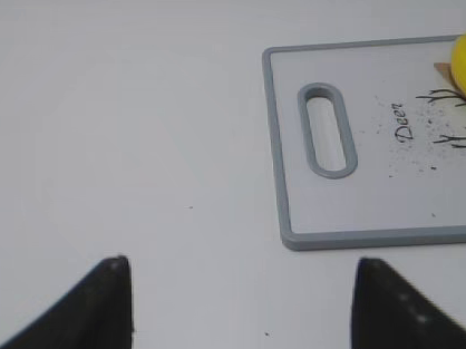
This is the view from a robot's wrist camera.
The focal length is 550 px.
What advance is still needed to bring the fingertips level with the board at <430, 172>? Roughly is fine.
0.30 m

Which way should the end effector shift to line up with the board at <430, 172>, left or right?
right

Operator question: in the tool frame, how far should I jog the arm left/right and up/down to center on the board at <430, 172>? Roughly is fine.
0.16 m to the right / 0.10 m down

